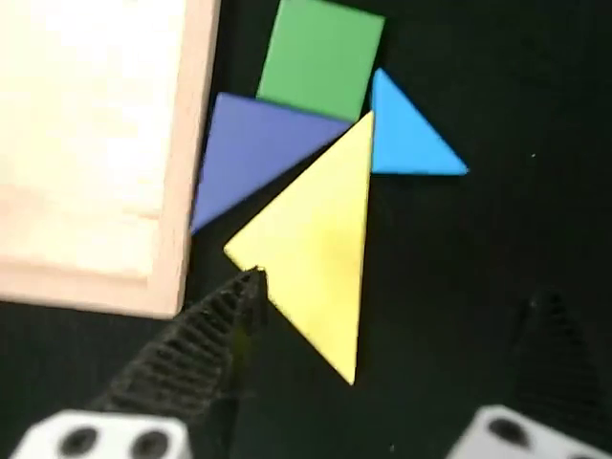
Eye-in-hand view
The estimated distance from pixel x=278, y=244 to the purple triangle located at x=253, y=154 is 3.3cm.
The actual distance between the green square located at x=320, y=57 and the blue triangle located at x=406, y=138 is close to 4.0cm.
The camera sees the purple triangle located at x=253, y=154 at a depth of 15.2cm.
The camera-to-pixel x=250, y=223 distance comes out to 15.8cm.
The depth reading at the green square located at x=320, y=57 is 14.7cm.
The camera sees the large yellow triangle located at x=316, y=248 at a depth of 15.8cm.
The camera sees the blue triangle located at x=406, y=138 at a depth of 15.1cm.
